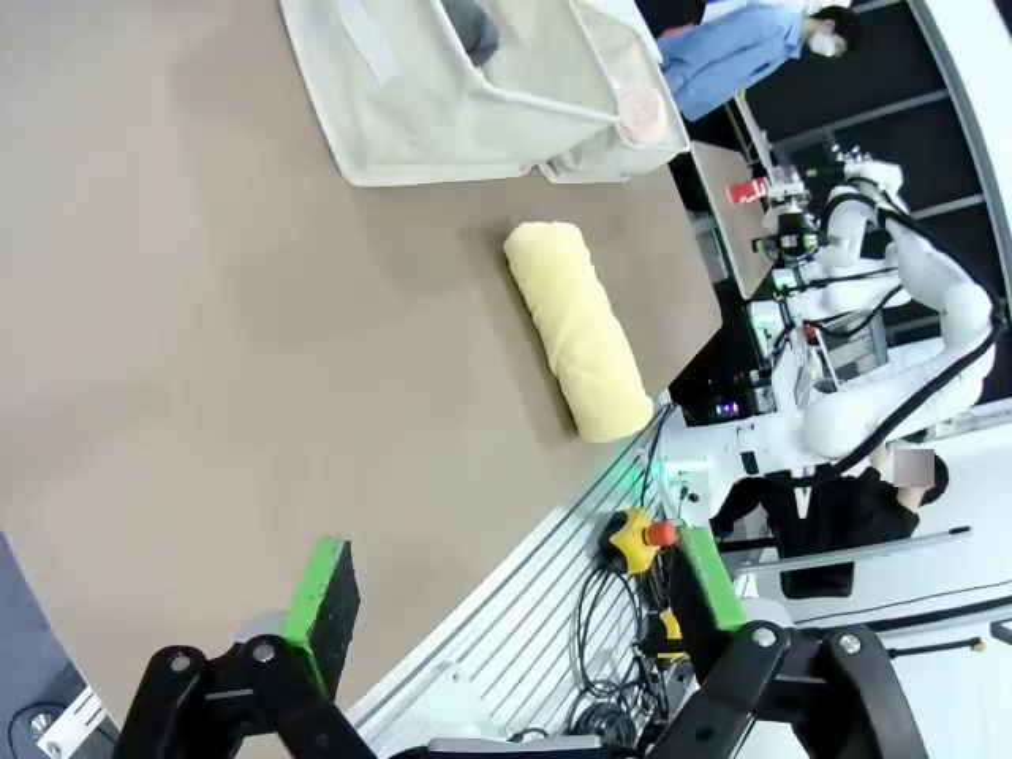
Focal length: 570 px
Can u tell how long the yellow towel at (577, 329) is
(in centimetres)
Maybe 21.8 cm.

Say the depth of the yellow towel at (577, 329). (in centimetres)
The camera is 52.4 cm from the yellow towel at (577, 329).

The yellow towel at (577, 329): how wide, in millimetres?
I'd put it at 74 mm.

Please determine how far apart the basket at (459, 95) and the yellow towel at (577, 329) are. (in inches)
~9.7 in

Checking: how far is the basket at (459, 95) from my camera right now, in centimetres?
Roughly 34.5 cm from the viewpoint.

